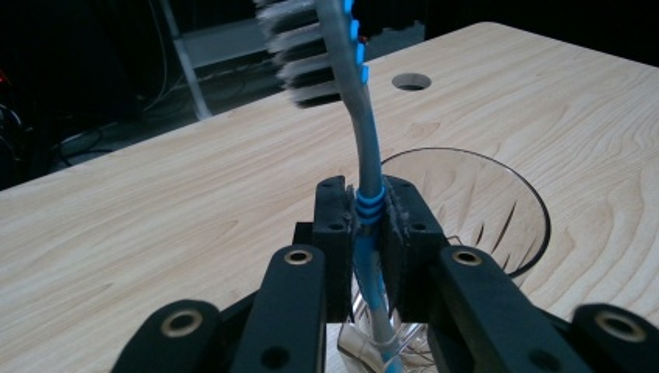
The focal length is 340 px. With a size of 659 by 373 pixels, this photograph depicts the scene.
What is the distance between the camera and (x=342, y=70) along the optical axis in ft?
0.26

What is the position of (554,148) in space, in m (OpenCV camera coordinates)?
(0.214, -0.036, 0.317)

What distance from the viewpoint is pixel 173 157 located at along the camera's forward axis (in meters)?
0.34

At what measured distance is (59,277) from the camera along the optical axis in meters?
0.25

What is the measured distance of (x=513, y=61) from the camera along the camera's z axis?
45.4cm

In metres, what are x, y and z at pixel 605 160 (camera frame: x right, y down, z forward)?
(0.249, -0.023, 0.300)

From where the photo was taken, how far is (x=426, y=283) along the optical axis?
0.259ft

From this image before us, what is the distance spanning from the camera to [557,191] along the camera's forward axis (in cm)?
27.6

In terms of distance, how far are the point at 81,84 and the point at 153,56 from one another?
0.37m

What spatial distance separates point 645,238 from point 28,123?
1825 millimetres

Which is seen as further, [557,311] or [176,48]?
[176,48]

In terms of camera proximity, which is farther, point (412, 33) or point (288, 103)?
point (412, 33)

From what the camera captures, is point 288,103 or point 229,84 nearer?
point 288,103

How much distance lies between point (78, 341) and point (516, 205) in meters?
0.27

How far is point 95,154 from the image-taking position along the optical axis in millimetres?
1449

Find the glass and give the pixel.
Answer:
(498, 210)

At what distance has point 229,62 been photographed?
187.3 centimetres
